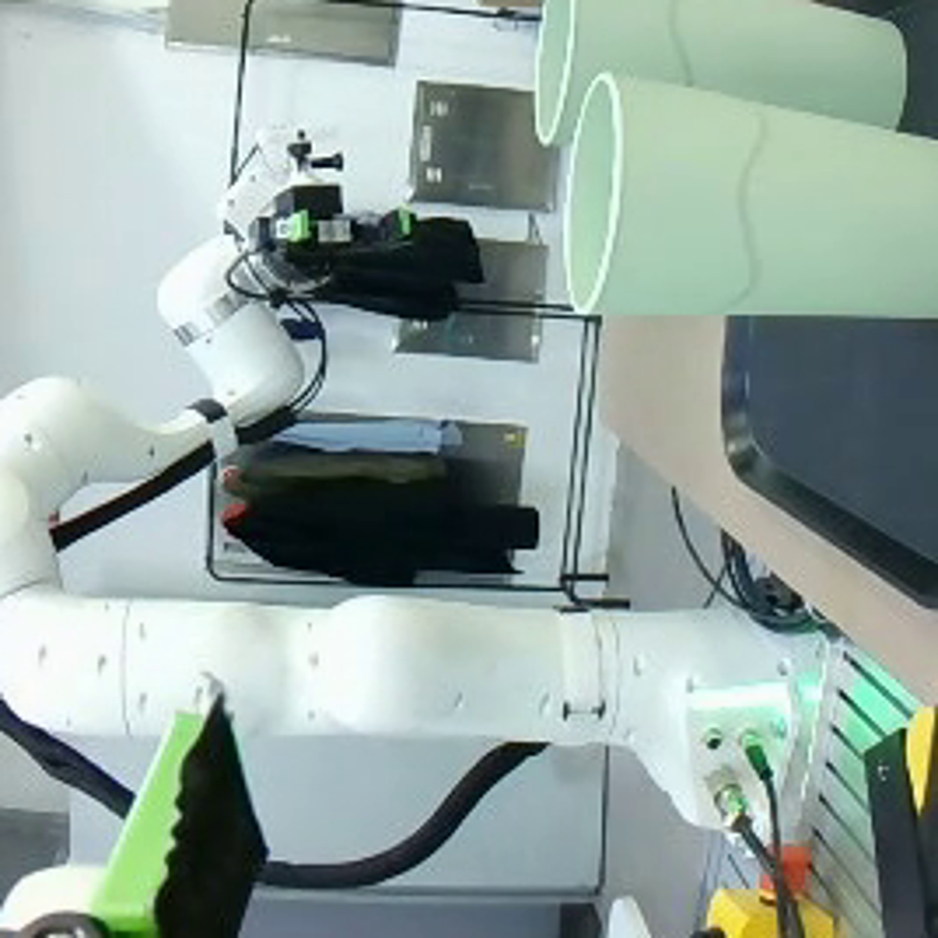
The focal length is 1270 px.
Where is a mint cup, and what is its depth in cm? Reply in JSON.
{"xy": [712, 204], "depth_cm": 41.6}
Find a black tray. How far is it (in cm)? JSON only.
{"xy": [876, 428], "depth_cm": 56.6}
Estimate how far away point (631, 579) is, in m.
4.069
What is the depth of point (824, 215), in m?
0.429
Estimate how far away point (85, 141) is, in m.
4.120
